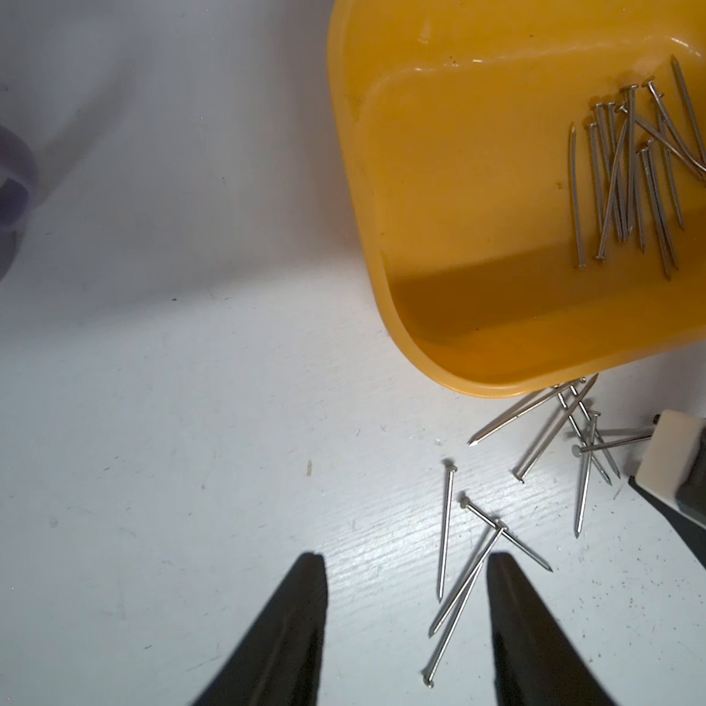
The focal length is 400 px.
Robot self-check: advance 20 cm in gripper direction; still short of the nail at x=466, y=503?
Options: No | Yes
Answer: No
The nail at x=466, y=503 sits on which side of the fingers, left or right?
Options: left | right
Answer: right
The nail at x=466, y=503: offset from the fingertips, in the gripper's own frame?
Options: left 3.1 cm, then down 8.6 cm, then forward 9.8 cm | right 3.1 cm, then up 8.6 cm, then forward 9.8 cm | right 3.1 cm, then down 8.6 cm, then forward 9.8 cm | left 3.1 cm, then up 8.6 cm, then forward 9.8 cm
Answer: right 3.1 cm, then down 8.6 cm, then forward 9.8 cm
